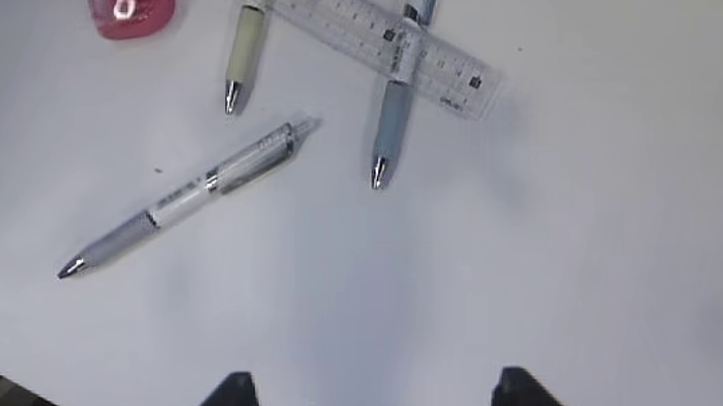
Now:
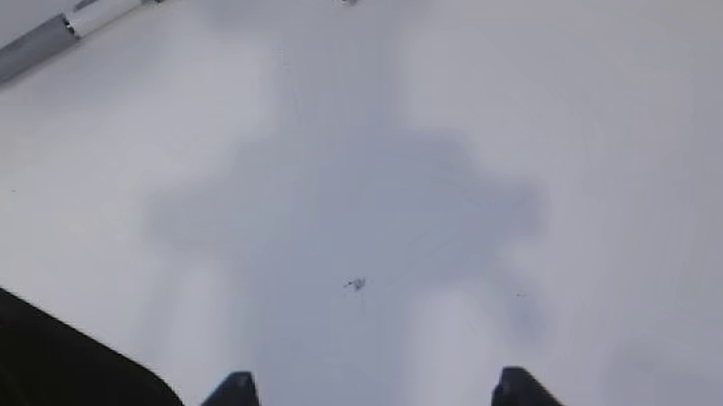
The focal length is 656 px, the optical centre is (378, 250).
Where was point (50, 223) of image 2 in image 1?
[139, 378]
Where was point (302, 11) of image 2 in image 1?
[341, 198]
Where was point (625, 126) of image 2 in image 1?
[614, 292]
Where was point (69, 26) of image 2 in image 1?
[152, 220]
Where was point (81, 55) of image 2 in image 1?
[161, 241]
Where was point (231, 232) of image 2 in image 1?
[285, 384]
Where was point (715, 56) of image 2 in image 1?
[691, 231]
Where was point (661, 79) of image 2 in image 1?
[645, 251]
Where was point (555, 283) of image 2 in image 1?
out of view
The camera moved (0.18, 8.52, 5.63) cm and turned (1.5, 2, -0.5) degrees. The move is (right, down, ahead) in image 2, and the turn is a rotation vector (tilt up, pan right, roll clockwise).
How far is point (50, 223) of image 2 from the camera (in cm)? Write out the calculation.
Match in image 1: (139, 378)
Lens distortion: small
Corrected for the turn = (139, 378) rotated by (-1.5, -2, 0.5) degrees = (110, 396)
Disparity in y = 396 - 223 = 173 px
Pixels from centre = 396 - 250 = 146 px
Depth = (focal length · move down - pixels from centre · move ahead) / disparity = (656 · 8.52 - 146 · 5.63) / 173 = (5589.12 - 821.98) / 173 = 4767.14 / 173 = 27.6 cm
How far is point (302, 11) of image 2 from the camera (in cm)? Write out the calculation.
Match in image 1: (341, 198)
Lens distortion: small
Corrected for the turn = (341, 198) rotated by (-1.5, -2, 0.5) degrees = (318, 215)
Disparity in y = 215 - 11 = 204 px
Pixels from centre = 215 - 250 = -35 px
Depth = (focal length · move down - pixels from centre · move ahead) / disparity = (656 · 8.52 - (-35) · 5.63) / 204 = (5589.12 - (-197.05)) / 204 = 5786.17 / 204 = 28.4 cm
